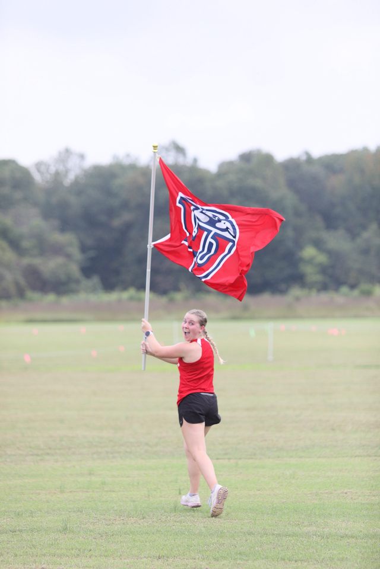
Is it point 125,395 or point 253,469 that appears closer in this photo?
point 253,469

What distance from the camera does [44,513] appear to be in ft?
51.2

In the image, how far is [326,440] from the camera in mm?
25375

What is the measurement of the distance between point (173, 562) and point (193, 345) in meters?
3.66

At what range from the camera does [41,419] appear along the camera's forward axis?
3059 centimetres

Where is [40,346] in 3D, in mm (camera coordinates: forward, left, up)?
(76062, 6356, -2641)

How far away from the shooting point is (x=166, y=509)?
15906mm

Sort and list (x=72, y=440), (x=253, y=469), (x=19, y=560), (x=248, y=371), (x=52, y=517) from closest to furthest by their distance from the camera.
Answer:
(x=19, y=560)
(x=52, y=517)
(x=253, y=469)
(x=72, y=440)
(x=248, y=371)

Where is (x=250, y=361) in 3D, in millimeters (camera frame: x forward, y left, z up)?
(57531, -1959, -2495)

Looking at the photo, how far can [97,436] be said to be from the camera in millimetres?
26656

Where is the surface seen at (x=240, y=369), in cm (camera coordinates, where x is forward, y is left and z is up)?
(5178, -147, -247)

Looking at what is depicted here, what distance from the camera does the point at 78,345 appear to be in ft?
250

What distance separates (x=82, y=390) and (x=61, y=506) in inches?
965

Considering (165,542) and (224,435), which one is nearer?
(165,542)

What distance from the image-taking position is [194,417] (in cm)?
1565

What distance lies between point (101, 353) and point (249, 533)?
53348mm

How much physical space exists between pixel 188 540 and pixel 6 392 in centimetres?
2692

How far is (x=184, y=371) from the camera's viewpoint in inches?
620

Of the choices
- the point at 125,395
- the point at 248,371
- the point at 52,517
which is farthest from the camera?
the point at 248,371

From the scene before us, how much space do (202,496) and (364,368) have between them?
35.0 m

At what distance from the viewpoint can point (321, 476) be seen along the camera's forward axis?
19.3 meters

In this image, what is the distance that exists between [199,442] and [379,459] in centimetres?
667

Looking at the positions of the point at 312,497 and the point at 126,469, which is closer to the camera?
the point at 312,497
